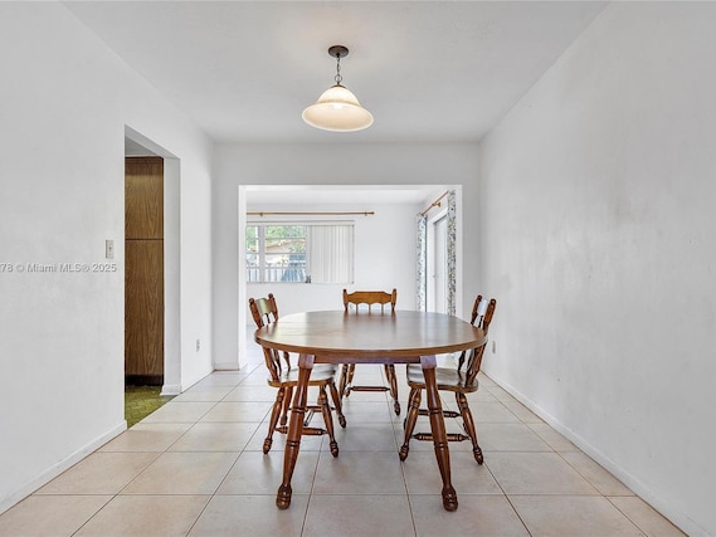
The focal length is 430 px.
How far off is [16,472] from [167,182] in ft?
7.84

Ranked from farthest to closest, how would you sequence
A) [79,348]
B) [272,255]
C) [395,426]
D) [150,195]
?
[272,255], [150,195], [395,426], [79,348]

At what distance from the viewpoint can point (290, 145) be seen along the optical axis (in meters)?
4.49

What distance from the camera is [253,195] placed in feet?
23.8

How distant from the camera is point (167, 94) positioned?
330 cm

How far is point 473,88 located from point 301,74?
4.22 feet

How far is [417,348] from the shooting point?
1723mm

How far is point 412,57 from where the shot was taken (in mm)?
2706

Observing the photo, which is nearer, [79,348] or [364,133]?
[79,348]

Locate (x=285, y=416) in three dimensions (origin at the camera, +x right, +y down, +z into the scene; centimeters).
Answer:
(-43, 87, 248)

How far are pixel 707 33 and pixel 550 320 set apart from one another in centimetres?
175

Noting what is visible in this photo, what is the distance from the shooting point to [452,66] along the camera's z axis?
9.29ft

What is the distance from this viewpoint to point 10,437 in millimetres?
1818

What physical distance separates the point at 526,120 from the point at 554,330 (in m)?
1.61

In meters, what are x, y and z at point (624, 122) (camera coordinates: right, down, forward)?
(1.28, -0.70, 2.04)

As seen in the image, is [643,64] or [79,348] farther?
[79,348]

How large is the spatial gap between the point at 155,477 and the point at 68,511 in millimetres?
374

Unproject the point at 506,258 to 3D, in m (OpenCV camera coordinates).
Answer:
(1.29, -0.09, 3.71)

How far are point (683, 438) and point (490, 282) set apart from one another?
254 cm

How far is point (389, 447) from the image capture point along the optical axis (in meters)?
2.44

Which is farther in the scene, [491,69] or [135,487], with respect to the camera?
[491,69]

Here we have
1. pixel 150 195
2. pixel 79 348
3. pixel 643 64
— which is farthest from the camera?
pixel 150 195

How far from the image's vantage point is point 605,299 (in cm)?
219
